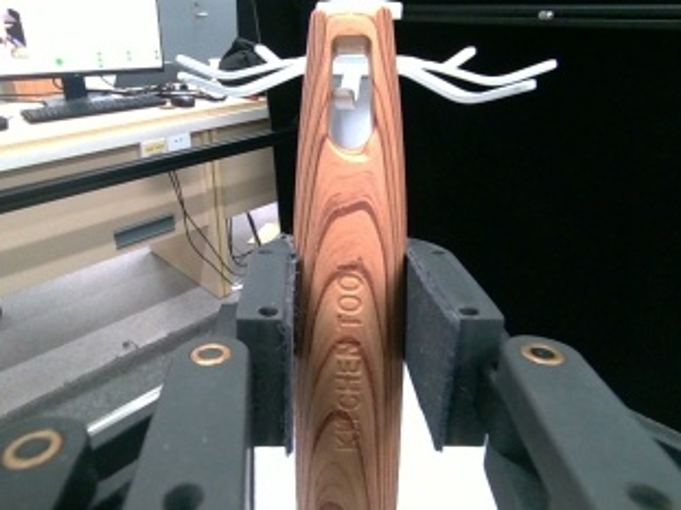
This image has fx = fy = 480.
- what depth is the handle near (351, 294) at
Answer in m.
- 0.09 m.
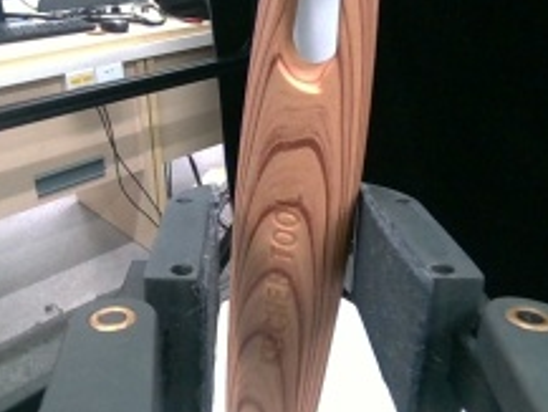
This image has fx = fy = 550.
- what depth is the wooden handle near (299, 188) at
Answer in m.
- 0.10 m.
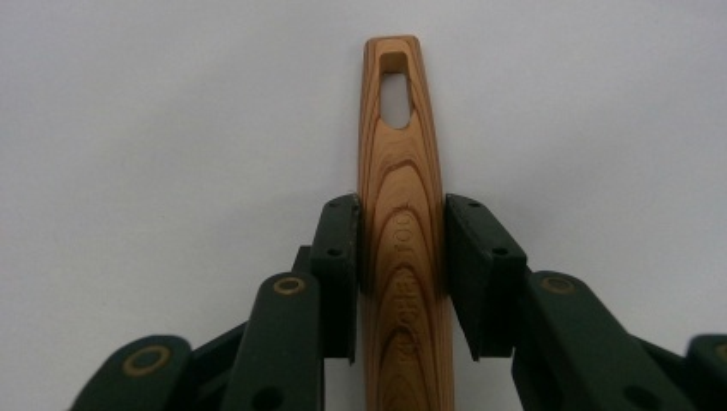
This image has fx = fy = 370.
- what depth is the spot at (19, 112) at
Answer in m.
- 0.11 m.
